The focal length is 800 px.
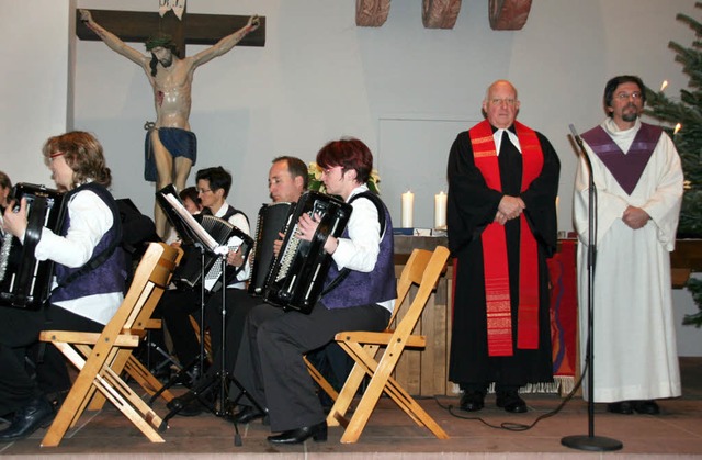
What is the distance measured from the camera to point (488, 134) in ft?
16.1

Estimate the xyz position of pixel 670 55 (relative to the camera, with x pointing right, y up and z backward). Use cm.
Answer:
(331, 181, -832)

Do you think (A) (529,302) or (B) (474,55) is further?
(B) (474,55)

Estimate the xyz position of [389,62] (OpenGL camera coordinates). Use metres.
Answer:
(0.39, 1.70, -8.14)

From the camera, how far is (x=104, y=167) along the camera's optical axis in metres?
4.02

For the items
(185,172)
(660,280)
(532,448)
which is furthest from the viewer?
(185,172)

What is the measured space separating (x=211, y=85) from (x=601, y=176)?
14.7 feet

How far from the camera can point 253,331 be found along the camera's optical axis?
13.3 ft

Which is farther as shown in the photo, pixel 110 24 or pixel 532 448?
pixel 110 24

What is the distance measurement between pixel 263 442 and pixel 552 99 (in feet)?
18.6

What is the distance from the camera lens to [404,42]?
8.16 meters

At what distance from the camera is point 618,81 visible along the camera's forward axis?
4805 mm

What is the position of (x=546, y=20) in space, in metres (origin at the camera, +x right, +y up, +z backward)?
(2.02, 2.16, -8.27)

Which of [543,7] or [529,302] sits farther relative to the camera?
[543,7]

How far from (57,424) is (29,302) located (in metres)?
0.56

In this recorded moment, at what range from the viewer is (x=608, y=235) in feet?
15.5

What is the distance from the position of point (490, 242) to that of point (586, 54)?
4.27 metres

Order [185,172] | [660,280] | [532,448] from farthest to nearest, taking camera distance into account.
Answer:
1. [185,172]
2. [660,280]
3. [532,448]

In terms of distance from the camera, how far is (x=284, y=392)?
3.58 m

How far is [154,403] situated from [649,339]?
117 inches

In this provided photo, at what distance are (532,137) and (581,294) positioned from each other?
1.00 meters

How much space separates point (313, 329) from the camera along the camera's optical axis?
144 inches

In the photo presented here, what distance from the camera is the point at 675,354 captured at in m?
4.64
